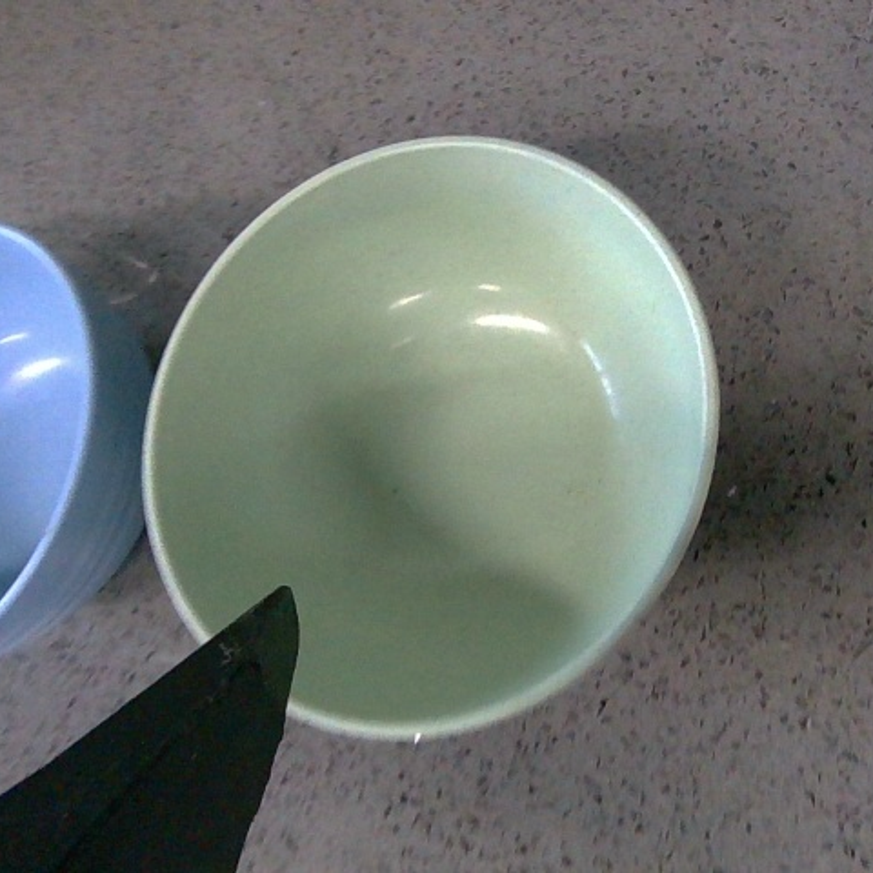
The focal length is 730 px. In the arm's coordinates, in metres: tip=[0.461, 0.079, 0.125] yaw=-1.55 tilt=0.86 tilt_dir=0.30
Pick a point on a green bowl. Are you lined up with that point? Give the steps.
Green bowl: pixel (430, 439)
Where the gripper would land if it went straight down: (618, 621)
Offset right in the image ~ -0.063 m
Offset up in the image ~ 0.055 m
Image right, in the arm's axes = (cos(yaw), sin(yaw)) = (cos(-1.55), sin(-1.55)) = (0.021, -1.000)
Image up, in the arm's axes = (-sin(yaw), cos(yaw)) = (1.000, 0.021)
Move = offset right * image right + offset up * image up = -0.063 * (0.021, -1.000) + 0.055 * (1.000, 0.021) = (0.054, 0.064) m
New position = tip + move = (0.461, 0.079) + (0.054, 0.064) = (0.515, 0.143) m
Length of the move = sqrt(0.054**2 + 0.064**2) = 0.084 m
Lined up (within 0.02 m)? 0.084 >= 0.02, so no
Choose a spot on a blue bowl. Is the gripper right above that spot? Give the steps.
Blue bowl: pixel (10, 439)
Where the gripper would land if it went straight down: (618, 621)
Offset right in the image ~ -0.222 m
Offset up in the image ~ 0.065 m
Image right, in the arm's axes = (cos(yaw), sin(yaw)) = (cos(-1.55), sin(-1.55)) = (0.021, -1.000)
Image up, in the arm's axes = (-sin(yaw), cos(yaw)) = (1.000, 0.021)
Move = offset right * image right + offset up * image up = -0.222 * (0.021, -1.000) + 0.065 * (1.000, 0.021) = (0.060, 0.223) m
New position = tip + move = (0.461, 0.079) + (0.060, 0.223) = (0.521, 0.302) m
Length of the move = sqrt(0.060**2 + 0.223**2) = 0.231 m
Lined up (within 0.02 m)? 0.231 >= 0.02, so no
